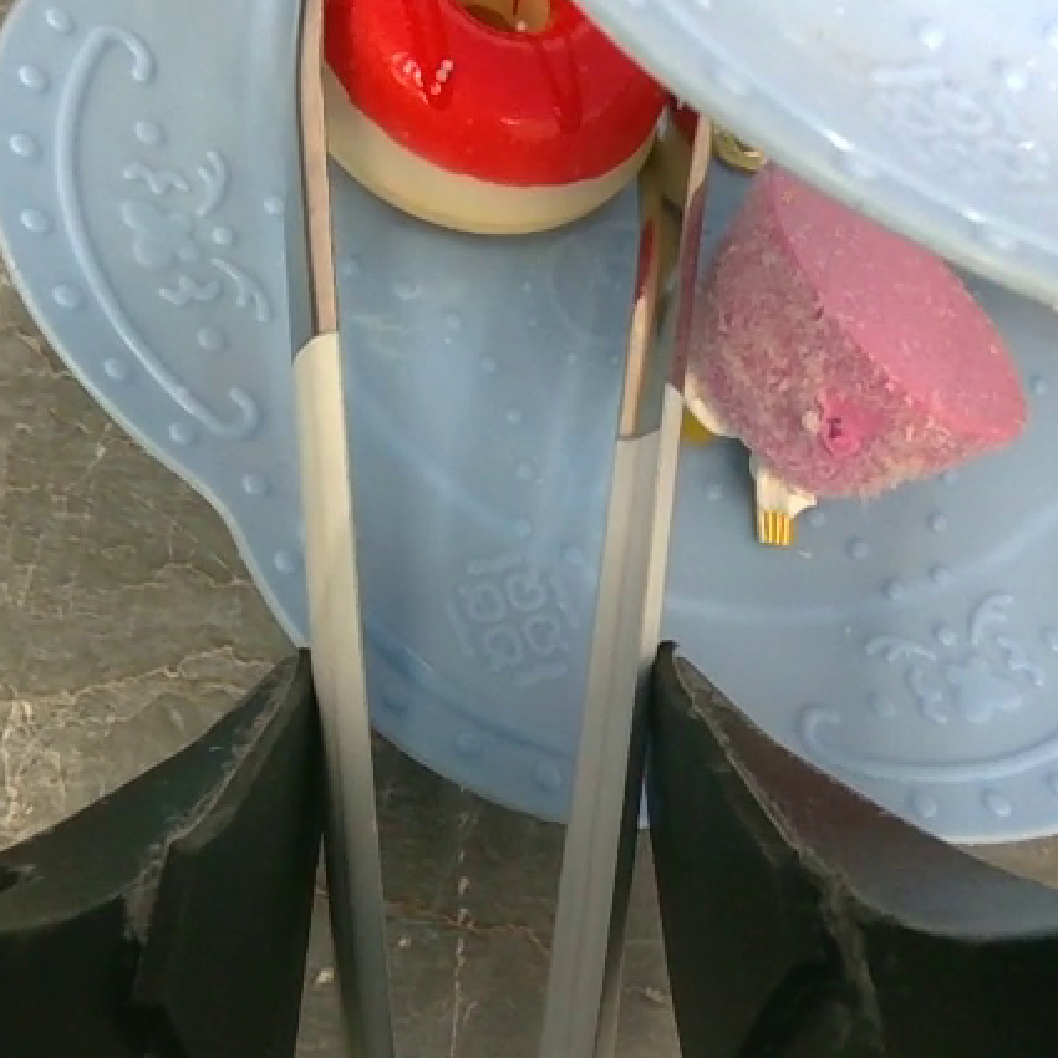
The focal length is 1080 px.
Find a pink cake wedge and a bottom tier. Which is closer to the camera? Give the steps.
Pink cake wedge: pixel (845, 332), depth ≈ 14.8 cm
Bottom tier: pixel (944, 631), depth ≈ 18.7 cm
Depths: 14.8 < 18.7
Closer: pink cake wedge
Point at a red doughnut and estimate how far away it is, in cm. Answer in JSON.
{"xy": [491, 70], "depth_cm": 15.8}
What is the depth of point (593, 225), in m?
0.192
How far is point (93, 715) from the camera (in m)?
0.162
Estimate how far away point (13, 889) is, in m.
0.072
